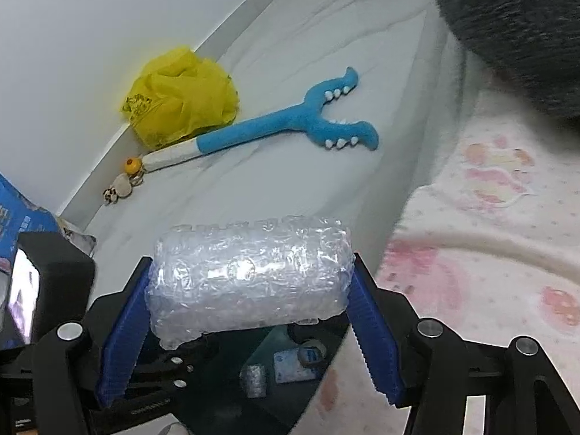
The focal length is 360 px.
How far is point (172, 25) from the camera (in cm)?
107.1
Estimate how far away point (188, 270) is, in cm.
10.1
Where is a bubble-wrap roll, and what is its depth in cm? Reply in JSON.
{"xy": [261, 274], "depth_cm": 10.0}
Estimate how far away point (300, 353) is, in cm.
53.3
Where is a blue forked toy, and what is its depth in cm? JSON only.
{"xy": [302, 118], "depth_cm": 85.9}
